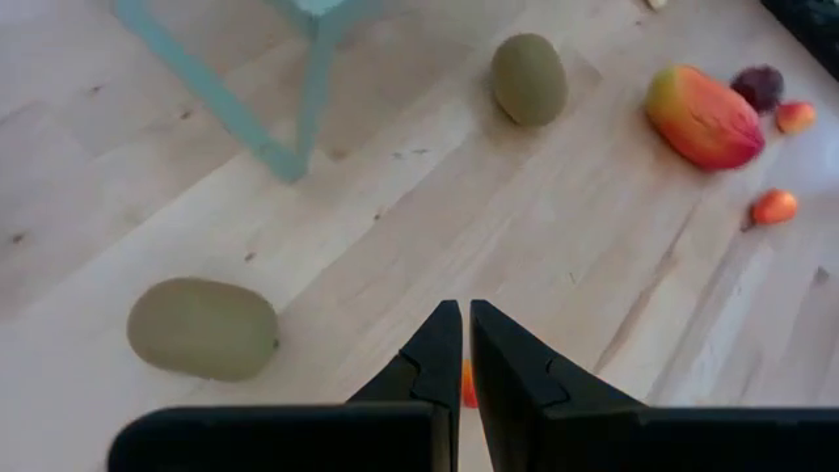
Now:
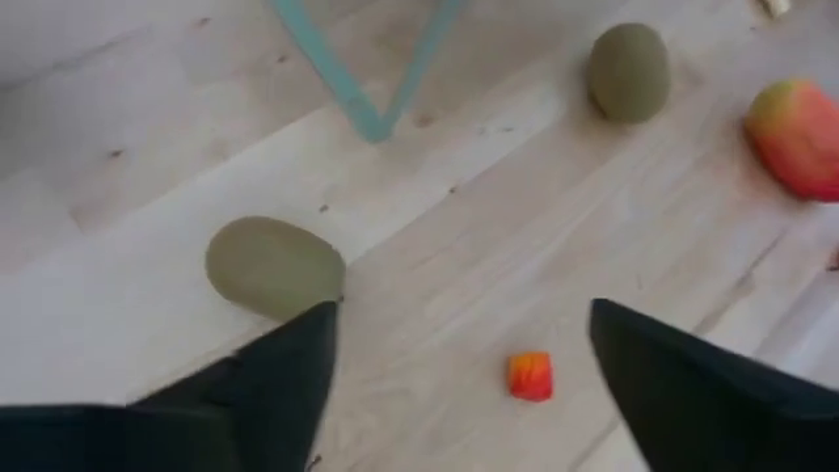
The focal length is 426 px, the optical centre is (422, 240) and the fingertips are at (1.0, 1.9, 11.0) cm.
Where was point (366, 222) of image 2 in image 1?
[294, 263]
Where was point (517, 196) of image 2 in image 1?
[441, 212]
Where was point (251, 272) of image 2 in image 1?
[175, 337]
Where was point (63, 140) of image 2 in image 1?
out of view
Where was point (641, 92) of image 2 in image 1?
[542, 97]
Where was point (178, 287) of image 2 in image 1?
[106, 363]
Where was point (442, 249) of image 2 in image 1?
[375, 277]
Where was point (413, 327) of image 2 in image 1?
[355, 361]
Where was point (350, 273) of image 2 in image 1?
[283, 318]
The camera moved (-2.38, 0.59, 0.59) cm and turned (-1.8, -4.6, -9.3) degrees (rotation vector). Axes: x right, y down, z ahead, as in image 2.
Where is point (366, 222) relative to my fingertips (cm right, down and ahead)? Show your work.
Same point in image 1: (294, 263)
Lens distortion: small
With the camera's turn undone = (294, 263) rotated by (1.8, 4.6, 9.3) degrees = (329, 232)
Disparity in x = 329 - 366 = -37 px
Pixels from centre = 329 - 422 = -93 px
Depth = (focal length × move right - pixels from centre × move ahead) / disparity = (426 × (-2.38) - (-93) × 0.59) / (-37) = (-1013.88 - (-54.87)) / (-37) = -959.01 / (-37) = 25.9 cm
Right of the camera = (x - centre x) × depth / focal length = (366 - 422) × 25.9 / 426 = -3.4 cm
Down from the camera = (y - centre y) × depth / focal length = (222 - 240) × 25.9 / 426 = -1.1 cm
From the fingertips = (right, down, depth) - fingertips = (-3.4, -1.1, 25.9) - (1.0, 1.9, 11.0) = (-4.4, -3.0, 14.9) cm
Is that point where the fingertips would close? no
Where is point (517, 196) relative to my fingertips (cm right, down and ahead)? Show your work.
Same point in image 1: (441, 212)
Lens distortion: small
With the camera's turn undone = (441, 212) rotated by (1.8, 4.6, 9.3) degrees = (481, 205)
Disparity in x = 481 - 517 = -36 px
Pixels from centre = 481 - 422 = 59 px
Depth = (focal length × move right - pixels from centre × move ahead) / disparity = (426 × (-2.38) - 59 × 0.59) / (-36) = (-1013.88 - 34.81) / (-36) = -1048.69 / (-36) = 29.1 cm
Right of the camera = (x - centre x) × depth / focal length = (517 - 422) × 29.1 / 426 = 6.5 cm
Down from the camera = (y - centre y) × depth / focal length = (196 - 240) × 29.1 / 426 = -3.0 cm
From the fingertips = (right, down, depth) - fingertips = (6.5, -3.0, 29.1) - (1.0, 1.9, 11.0) = (5.5, -4.9, 18.1) cm
Is that point where the fingertips would close? no
